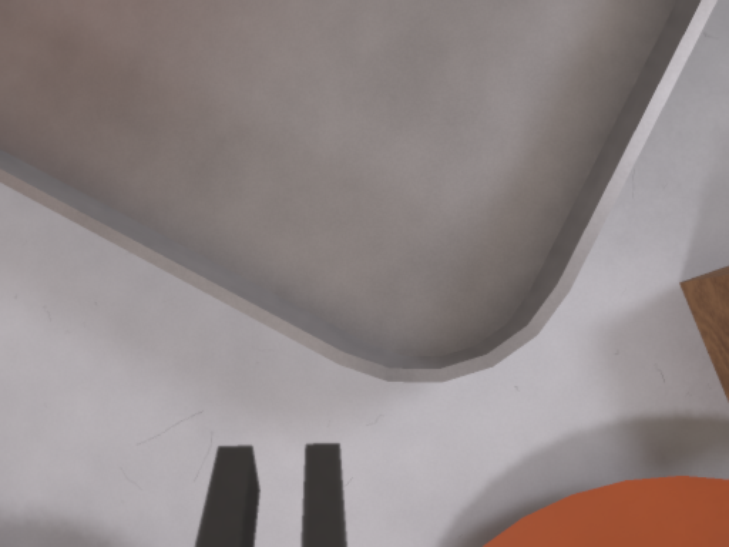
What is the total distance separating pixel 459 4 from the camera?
0.208 meters

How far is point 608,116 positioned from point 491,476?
0.402 ft

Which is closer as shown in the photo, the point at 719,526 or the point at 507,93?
the point at 719,526

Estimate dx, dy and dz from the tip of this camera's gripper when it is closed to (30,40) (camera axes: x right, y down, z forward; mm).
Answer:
(-111, -118, 130)

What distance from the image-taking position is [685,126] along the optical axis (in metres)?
0.198

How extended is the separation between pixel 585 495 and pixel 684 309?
6.6cm

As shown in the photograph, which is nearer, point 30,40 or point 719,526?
point 719,526

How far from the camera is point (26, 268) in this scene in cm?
22.5

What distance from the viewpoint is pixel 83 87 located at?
0.735 ft

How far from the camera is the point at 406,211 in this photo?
0.673 feet

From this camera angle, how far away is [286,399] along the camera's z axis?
209 millimetres

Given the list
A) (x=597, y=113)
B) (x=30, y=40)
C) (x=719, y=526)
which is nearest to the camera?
(x=719, y=526)

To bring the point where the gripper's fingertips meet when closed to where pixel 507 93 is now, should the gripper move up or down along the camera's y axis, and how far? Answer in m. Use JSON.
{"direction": "up", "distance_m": 0.091}

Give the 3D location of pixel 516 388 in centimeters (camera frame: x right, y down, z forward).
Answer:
(4.9, 3.7, 19.9)

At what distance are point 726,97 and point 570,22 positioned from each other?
0.056 m

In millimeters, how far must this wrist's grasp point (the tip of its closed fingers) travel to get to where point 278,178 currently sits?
132

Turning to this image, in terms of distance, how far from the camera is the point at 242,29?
0.714 feet

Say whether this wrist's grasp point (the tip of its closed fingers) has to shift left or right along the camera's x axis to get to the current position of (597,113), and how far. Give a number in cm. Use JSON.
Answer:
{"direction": "right", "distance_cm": 8.9}

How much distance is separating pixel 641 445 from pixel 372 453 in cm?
8.5

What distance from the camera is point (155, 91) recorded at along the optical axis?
22.0cm

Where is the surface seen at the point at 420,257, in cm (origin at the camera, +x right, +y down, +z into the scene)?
(1.9, -0.5, 20.3)

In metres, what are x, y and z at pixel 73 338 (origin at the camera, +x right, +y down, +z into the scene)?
(-0.105, 0.023, 0.220)

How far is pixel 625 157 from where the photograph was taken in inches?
5.77

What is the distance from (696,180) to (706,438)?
81 mm

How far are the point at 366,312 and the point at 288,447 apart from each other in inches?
2.09

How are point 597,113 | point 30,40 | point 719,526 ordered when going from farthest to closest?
1. point 30,40
2. point 597,113
3. point 719,526
